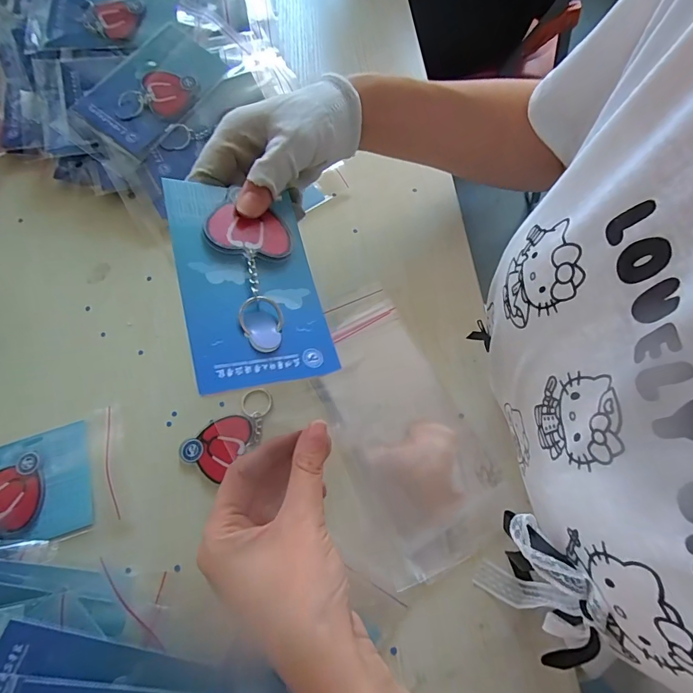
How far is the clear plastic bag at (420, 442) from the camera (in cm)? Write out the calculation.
Endpoints: (359, 298), (454, 565)
True size ≈ 22.1 cm
Size in pixels = √((454 - 359)² + (565 - 298)²) = 283 px
Focal length ≈ 400 px
Distance from the camera = focal length · true size / size in pixels = 400 · 22.1 / 283 = 31.2 cm
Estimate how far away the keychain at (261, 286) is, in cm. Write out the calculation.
Endpoints: (234, 188), (269, 384)
True size ≈ 11.6 cm
Size in pixels = √((269 - 234)² + (384 - 188)²) = 199 px
Distance from the camera = focal length · true size / size in pixels = 400 · 11.6 / 199 = 23.3 cm
